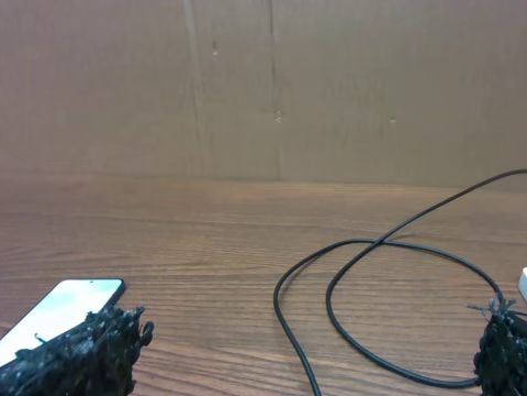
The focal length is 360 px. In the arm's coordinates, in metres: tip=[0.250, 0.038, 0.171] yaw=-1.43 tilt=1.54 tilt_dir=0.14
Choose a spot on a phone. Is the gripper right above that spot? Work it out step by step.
Phone: pixel (79, 296)
Where the gripper would land: below the image
Offset right in the image ≈ -0.250 m
Offset up in the image ≈ 0.214 m
Image right, in the arm's axes = (cos(yaw), sin(yaw)) = (cos(-1.43), sin(-1.43)) = (0.140, -0.990)
Image up, in the arm's axes = (-sin(yaw), cos(yaw)) = (0.990, 0.140)
Move = offset right * image right + offset up * image up = -0.250 * (0.140, -0.990) + 0.214 * (0.990, 0.140) = (0.177, 0.277) m
Target = tip + move = (0.250, 0.038) + (0.177, 0.277) = (0.427, 0.315) m
Distance to move = sqrt(0.177^2 + 0.277^2) = 0.329 m
Lined up (within 0.02 m)? 0.329 >= 0.02, so no
